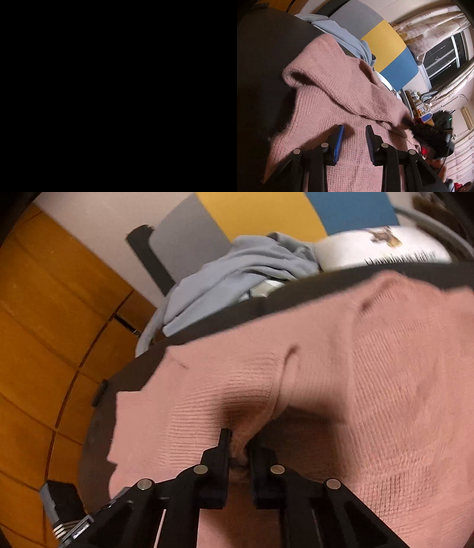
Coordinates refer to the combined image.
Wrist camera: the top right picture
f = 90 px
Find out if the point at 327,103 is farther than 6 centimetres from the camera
Yes.

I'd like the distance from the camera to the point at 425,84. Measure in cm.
134 centimetres.

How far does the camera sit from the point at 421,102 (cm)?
122 centimetres.

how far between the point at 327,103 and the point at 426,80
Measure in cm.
179 centimetres.

